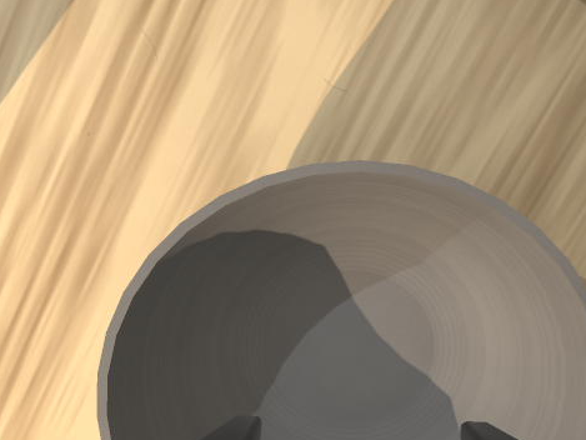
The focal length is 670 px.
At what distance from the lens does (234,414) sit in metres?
0.240

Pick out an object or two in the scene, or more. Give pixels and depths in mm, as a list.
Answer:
- bowl [356, 344]: 238 mm

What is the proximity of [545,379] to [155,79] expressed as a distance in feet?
0.531

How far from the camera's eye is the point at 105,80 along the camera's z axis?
0.227 meters

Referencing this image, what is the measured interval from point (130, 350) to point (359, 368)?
0.273ft

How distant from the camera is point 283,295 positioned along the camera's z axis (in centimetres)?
23.6

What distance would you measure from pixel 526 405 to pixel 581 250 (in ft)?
0.189

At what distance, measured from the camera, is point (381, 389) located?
242mm

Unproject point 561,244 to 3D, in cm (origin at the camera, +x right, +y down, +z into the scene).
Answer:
(9.5, 0.9, 23.0)

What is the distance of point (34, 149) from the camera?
0.767 ft

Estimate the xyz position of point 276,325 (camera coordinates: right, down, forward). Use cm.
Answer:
(-0.6, 3.8, 23.9)

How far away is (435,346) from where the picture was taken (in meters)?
0.237

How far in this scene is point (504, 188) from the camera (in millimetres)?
227

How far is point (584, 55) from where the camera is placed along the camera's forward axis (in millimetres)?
216
